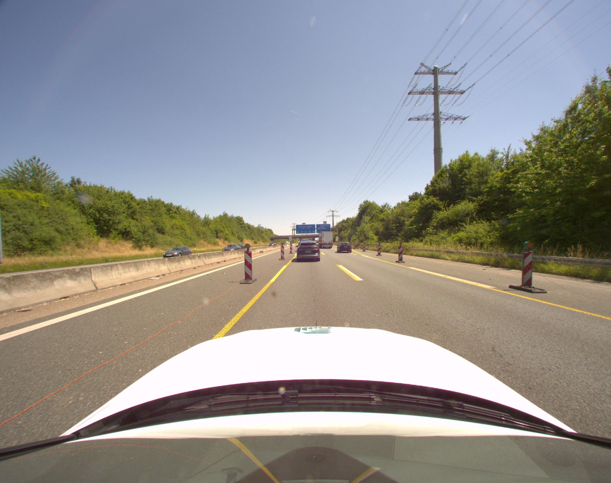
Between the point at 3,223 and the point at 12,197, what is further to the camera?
the point at 12,197

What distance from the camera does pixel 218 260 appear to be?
58.5ft

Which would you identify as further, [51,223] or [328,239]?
[328,239]

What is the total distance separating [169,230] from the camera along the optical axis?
52119mm

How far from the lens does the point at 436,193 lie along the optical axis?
31207mm

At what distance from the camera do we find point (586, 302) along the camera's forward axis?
219 inches

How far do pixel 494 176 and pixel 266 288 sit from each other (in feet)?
87.8

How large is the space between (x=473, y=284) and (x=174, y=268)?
13410 mm

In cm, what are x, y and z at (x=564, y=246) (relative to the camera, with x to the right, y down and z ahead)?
(1584, 37, 1424)

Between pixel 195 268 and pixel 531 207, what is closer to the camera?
pixel 195 268

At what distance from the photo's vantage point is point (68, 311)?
16.9 ft

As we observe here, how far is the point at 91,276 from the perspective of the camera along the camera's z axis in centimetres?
748

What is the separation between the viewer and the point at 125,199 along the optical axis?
134ft

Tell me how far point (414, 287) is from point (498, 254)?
33.3 feet

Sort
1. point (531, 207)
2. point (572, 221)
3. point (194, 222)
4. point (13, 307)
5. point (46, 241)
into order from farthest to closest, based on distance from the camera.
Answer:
1. point (194, 222)
2. point (46, 241)
3. point (531, 207)
4. point (572, 221)
5. point (13, 307)

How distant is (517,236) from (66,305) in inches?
991

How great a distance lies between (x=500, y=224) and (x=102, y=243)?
49777 mm

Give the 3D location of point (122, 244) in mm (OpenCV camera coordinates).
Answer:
(-30025, 750, 36585)

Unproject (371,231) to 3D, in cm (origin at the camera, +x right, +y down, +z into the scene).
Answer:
(1242, -166, 4625)

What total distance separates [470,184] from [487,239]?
1227 cm

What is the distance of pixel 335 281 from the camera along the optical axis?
8.78 meters

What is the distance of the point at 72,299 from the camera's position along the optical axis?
6.36 metres

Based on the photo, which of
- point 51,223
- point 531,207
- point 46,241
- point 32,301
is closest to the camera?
point 32,301
